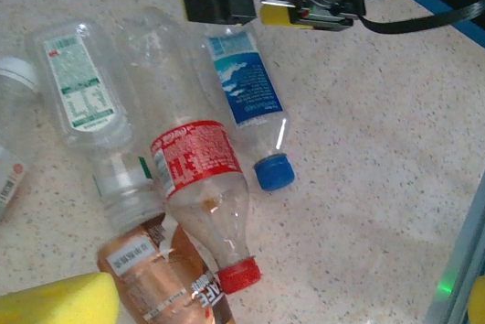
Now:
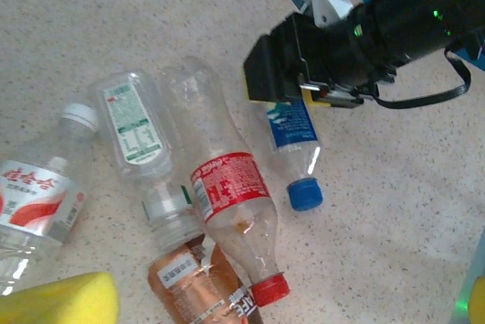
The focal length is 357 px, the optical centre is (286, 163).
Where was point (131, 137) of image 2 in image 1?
[77, 99]
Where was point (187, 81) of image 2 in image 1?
[149, 37]
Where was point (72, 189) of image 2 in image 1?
[7, 160]
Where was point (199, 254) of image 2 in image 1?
[157, 237]
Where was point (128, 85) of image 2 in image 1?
[74, 37]
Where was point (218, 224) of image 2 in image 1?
[182, 202]
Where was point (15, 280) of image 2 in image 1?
out of view
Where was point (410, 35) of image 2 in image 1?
moved
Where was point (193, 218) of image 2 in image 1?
[153, 194]
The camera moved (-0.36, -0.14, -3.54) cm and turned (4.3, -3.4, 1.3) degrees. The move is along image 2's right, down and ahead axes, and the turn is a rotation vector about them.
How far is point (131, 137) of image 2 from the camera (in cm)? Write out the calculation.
In image 1: (77, 99)
Lens distortion: small
Corrected for the turn = (77, 99) rotated by (-4.3, 3.4, -1.3) degrees = (105, 132)
Parallax in x = 105 - 131 = -26 px
Pixels from centre = 105 - 286 = -181 px
Depth = (focal length * move right - pixels from centre * move ahead) / parallax = (357 * (-0.36) - (-181) * (-3.54)) / (-26) = (-128.52 - 640.74) / (-26) = -769.26 / (-26) = 29.6 cm
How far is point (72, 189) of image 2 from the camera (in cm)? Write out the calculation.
In image 1: (7, 160)
Lens distortion: small
Corrected for the turn = (7, 160) rotated by (-4.3, 3.4, -1.3) degrees = (39, 192)
Parallax in x = 39 - 72 = -33 px
Pixels from centre = 39 - 286 = -247 px
Depth = (focal length * move right - pixels from centre * move ahead) / parallax = (357 * (-0.36) - (-247) * (-3.54)) / (-33) = (-128.52 - 874.38) / (-33) = -1002.9 / (-33) = 30.4 cm
